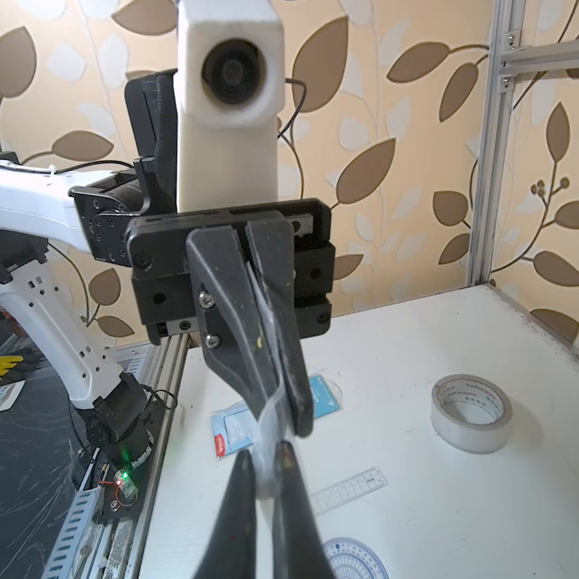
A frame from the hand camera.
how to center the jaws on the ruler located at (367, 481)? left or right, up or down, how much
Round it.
Needs 0.15 m to the right and 0.33 m down to point at the ruler located at (367, 481).
